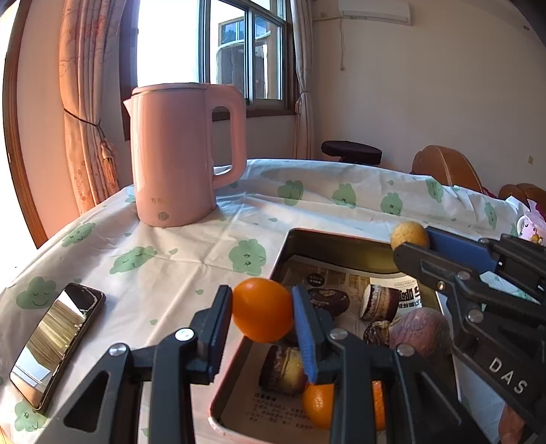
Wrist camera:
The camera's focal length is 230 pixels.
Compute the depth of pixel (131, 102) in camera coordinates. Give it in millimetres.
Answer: Approximately 249 mm.
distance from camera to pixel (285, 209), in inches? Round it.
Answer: Approximately 14 in.
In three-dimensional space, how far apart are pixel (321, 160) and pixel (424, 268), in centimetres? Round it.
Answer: 248 cm or so.
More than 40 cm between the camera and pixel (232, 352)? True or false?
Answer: False
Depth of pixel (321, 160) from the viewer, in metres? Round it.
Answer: 2.43 m.
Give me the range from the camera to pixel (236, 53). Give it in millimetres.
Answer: Its depth is about 1409 mm.
